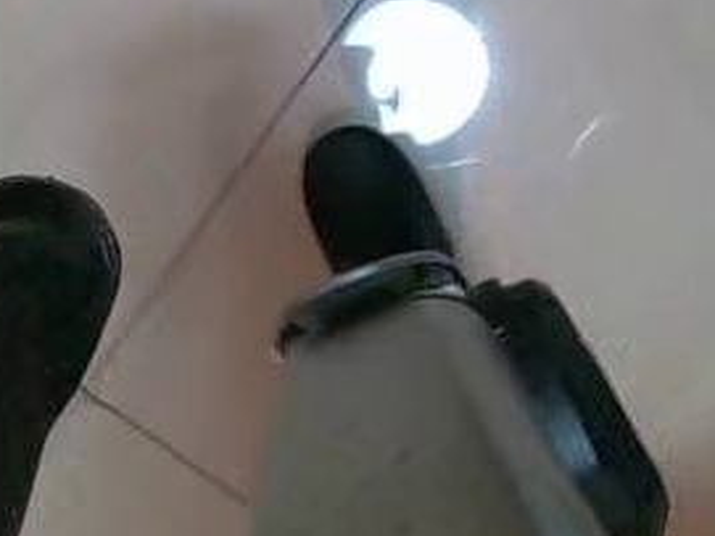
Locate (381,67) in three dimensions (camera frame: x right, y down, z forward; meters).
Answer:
(0.015, -0.121, 0.641)

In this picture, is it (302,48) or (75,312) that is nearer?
(75,312)

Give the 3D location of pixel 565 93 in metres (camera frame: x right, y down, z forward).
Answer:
(0.125, -0.104, 0.636)

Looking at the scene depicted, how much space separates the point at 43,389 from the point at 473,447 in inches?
4.59

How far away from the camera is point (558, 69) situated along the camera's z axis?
63.2cm

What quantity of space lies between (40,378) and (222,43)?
0.557 metres

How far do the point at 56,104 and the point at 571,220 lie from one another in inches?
12.46

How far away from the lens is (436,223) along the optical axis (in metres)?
0.649

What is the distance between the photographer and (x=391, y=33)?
636 millimetres

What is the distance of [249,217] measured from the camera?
65.8cm

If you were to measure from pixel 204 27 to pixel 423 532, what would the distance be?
0.490m

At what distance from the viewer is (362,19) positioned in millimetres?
634

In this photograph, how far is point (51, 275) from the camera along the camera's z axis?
0.088 metres

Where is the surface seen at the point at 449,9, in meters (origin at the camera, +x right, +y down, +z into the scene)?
(0.056, -0.154, 0.631)

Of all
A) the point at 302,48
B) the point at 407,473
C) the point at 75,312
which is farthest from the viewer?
the point at 302,48

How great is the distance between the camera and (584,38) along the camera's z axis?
2.057ft

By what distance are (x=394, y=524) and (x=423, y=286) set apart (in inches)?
4.90

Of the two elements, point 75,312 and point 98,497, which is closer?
point 75,312

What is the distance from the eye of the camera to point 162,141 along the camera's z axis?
639 mm

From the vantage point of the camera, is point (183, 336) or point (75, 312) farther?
point (183, 336)

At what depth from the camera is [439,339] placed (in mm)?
253

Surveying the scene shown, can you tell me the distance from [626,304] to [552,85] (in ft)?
0.467

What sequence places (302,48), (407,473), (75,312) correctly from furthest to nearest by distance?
1. (302,48)
2. (407,473)
3. (75,312)
